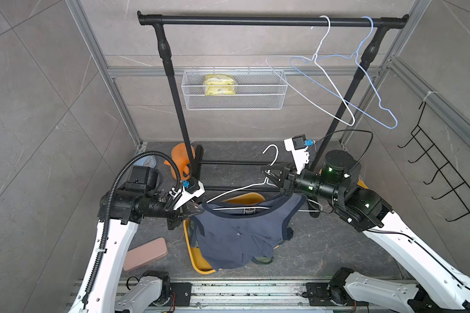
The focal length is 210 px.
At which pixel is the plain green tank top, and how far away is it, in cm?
(264, 259), 76.5 cm
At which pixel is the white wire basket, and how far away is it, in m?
(213, 89), 0.879 m
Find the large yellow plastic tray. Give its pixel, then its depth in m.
(201, 264), 0.815 m
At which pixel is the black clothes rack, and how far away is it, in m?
(369, 53), 0.577 m
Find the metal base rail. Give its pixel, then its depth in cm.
(211, 303), 74.6 cm
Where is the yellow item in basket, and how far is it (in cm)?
(215, 85), 88.7 cm
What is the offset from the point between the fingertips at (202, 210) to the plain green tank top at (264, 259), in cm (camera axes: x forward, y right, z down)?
12.4, 20.3, 20.4
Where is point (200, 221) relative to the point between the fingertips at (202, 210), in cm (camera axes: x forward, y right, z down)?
2.2, -0.7, 3.8
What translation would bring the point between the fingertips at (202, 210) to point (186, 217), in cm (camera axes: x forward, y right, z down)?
-8.8, -3.0, -0.3
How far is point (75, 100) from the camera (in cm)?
77.7
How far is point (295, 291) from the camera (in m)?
0.764
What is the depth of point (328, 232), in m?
0.899
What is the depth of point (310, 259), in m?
0.831
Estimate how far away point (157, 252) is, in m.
0.833
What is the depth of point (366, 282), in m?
0.589
